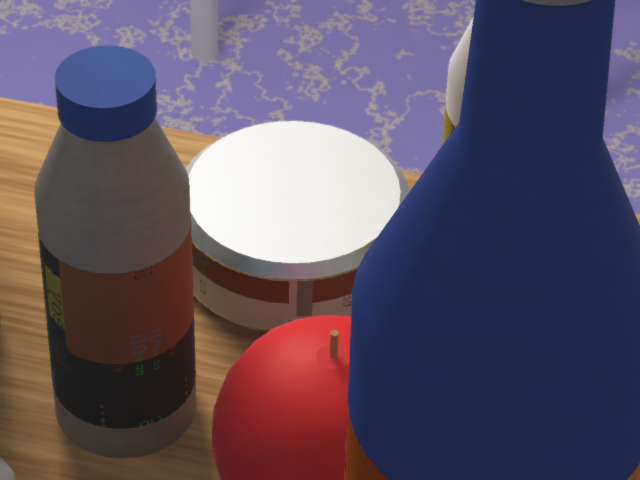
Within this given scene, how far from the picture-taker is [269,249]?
735 mm

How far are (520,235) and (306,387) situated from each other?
0.633ft

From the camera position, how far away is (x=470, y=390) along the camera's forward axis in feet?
1.557

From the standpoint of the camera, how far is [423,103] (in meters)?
2.121

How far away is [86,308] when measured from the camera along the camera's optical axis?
2.176 feet

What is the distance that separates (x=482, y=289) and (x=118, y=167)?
0.642 feet

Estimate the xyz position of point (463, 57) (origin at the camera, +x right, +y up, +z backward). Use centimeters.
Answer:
(4.7, 6.0, -68.9)

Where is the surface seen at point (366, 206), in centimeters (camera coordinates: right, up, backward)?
(1.7, 1.2, -75.3)

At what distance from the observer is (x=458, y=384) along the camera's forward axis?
1.558 ft

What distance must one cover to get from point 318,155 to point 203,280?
6.5cm

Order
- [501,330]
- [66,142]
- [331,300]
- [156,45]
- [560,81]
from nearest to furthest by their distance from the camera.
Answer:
[560,81] < [501,330] < [66,142] < [331,300] < [156,45]

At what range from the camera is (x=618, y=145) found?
207.9 cm

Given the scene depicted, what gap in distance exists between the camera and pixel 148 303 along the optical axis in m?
0.664

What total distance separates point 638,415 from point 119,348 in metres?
0.227

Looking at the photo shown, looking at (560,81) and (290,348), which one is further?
(290,348)

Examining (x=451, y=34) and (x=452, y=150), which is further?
(x=451, y=34)

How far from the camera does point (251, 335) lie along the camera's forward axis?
2.472 feet
